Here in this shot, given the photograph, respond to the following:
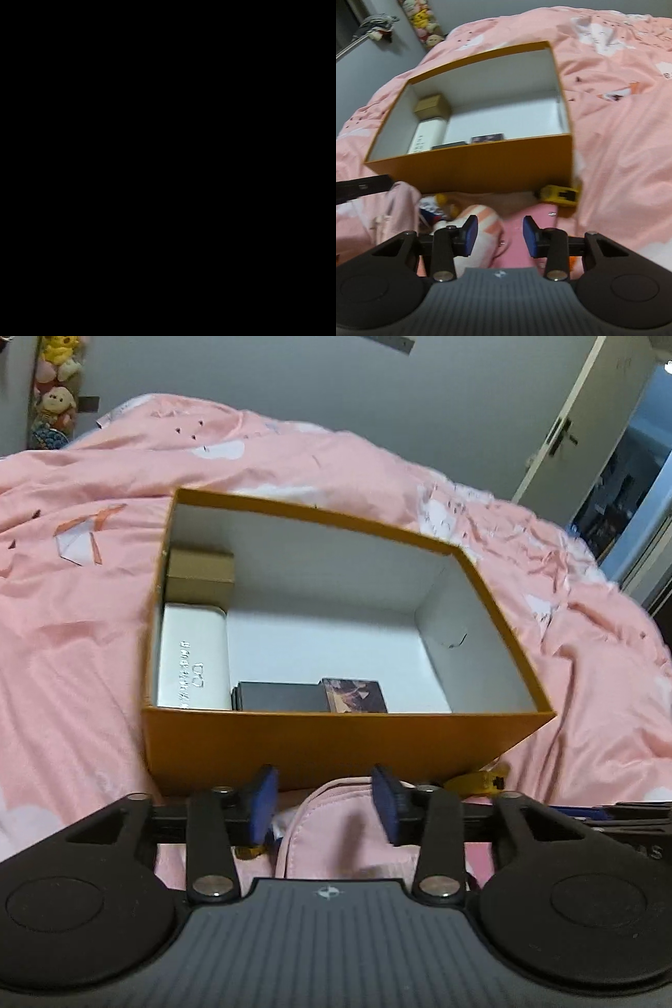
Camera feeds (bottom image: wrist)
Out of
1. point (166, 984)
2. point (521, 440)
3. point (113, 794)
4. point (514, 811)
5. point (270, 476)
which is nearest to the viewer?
point (166, 984)

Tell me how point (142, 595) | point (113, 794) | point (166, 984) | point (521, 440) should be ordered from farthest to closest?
point (521, 440), point (142, 595), point (113, 794), point (166, 984)

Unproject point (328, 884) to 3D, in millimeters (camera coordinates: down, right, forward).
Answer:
(37, -1, 60)

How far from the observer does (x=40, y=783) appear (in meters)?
0.151

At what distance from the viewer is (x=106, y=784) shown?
0.596 ft

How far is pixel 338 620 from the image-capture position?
0.387m

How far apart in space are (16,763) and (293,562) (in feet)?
0.912

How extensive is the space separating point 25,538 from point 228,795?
0.380 metres

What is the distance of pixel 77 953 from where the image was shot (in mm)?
35

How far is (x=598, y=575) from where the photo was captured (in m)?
0.662

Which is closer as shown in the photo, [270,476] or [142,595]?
[142,595]

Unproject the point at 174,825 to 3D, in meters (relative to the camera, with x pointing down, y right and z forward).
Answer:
(0.038, -0.040, 0.083)

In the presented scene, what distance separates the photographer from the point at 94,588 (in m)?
0.277

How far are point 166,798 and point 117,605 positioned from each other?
0.540ft

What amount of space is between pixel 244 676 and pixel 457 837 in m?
0.254

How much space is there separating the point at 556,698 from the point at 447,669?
0.392ft

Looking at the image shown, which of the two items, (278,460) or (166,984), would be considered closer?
(166,984)

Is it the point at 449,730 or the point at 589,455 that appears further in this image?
the point at 589,455

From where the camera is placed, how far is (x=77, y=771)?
0.171 meters

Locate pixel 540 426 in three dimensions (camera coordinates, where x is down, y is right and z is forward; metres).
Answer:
(-1.155, 0.962, 1.331)

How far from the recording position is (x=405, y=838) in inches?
3.69

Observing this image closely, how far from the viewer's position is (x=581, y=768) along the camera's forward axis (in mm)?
277

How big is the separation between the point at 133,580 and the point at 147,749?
0.624 feet
